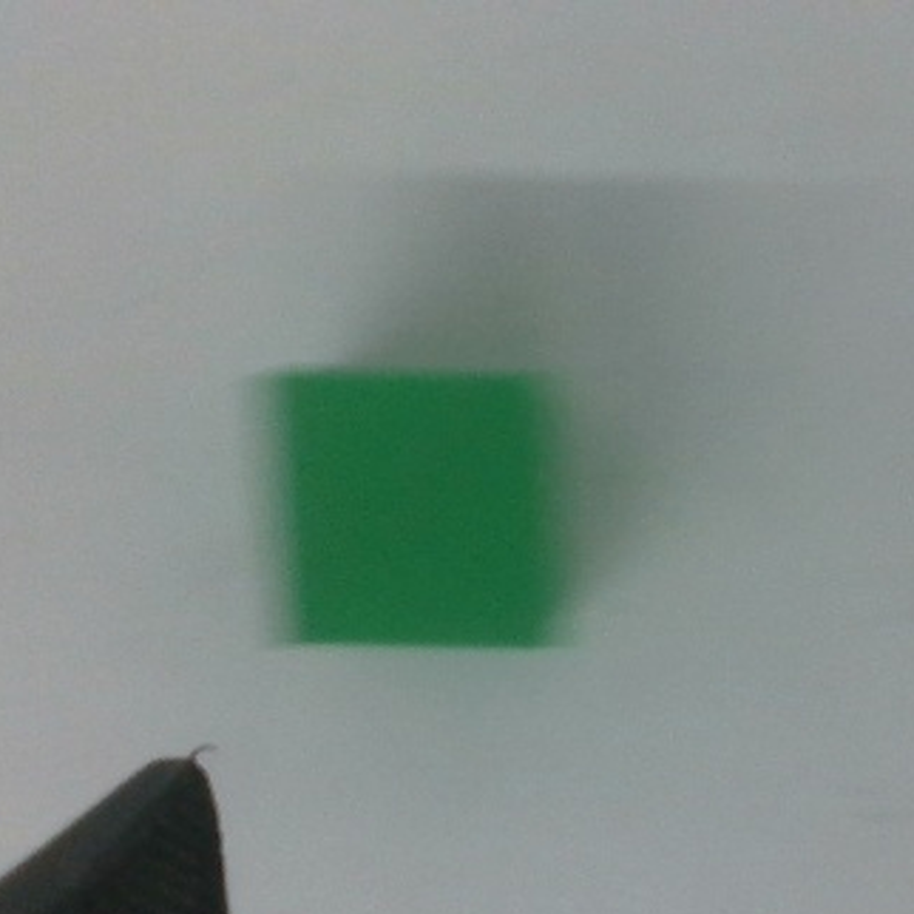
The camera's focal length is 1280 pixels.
depth from camera for the green cube
Report lengths in centimeters.
Its depth is about 22.6cm.

quick check: the green cube left or right of the tool tip
From what I can see, left.

